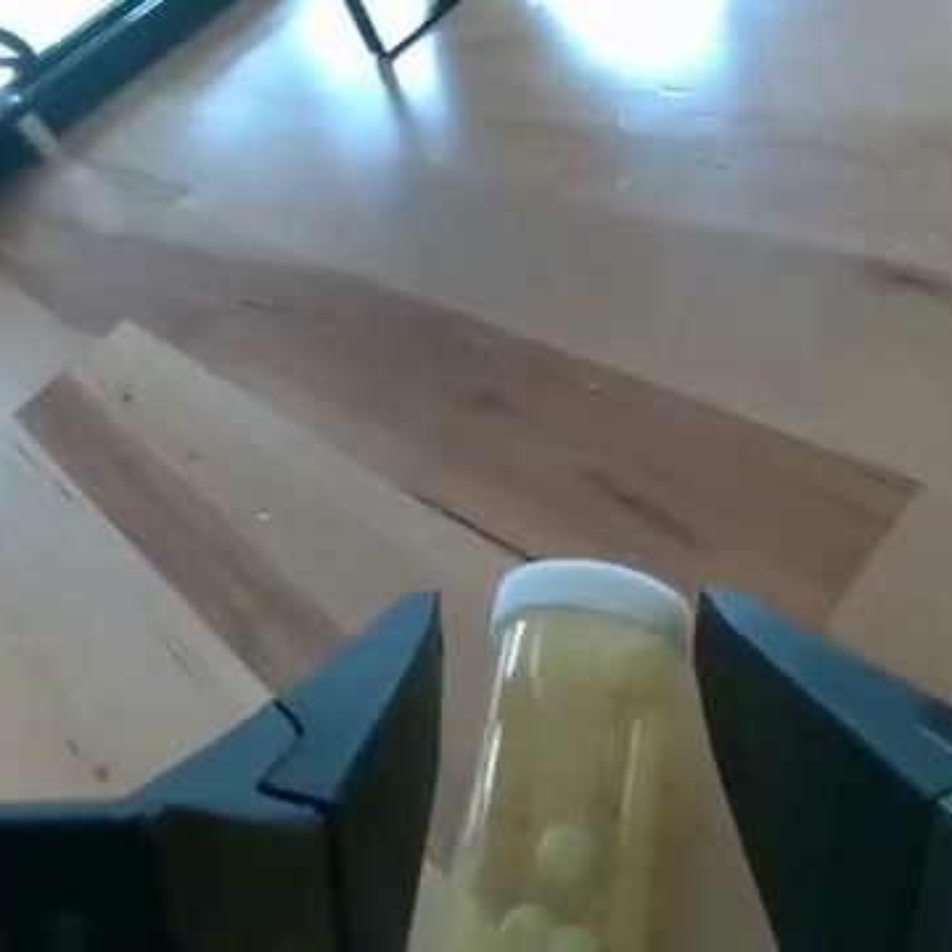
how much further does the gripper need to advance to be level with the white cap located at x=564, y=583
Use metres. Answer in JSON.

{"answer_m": 0.008}

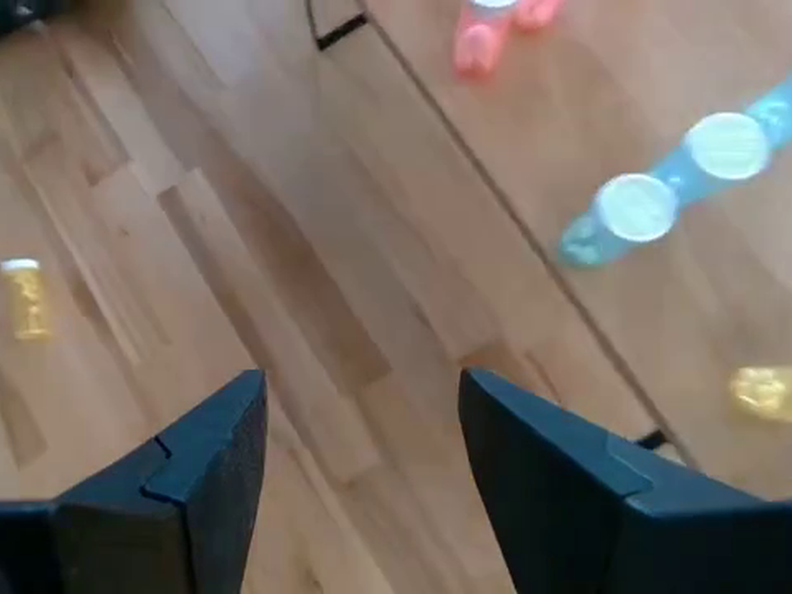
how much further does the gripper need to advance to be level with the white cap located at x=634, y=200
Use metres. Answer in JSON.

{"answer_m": 0.105}

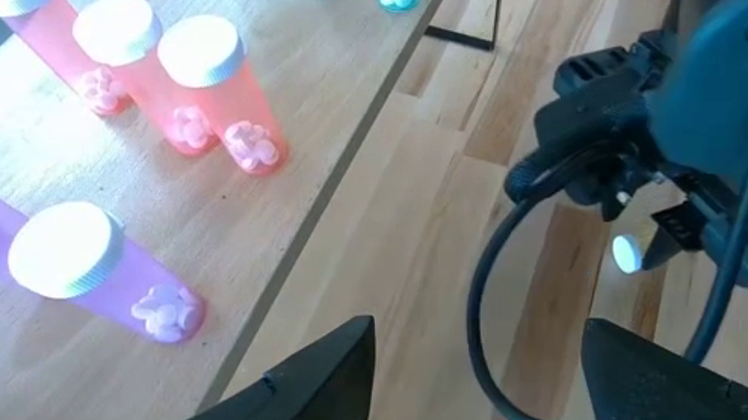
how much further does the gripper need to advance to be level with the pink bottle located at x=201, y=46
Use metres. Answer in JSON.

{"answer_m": 0.077}

